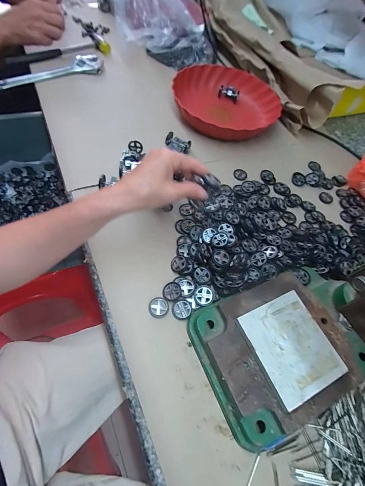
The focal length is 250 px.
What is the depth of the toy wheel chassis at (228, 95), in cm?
63.1
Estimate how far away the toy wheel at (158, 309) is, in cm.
34.6
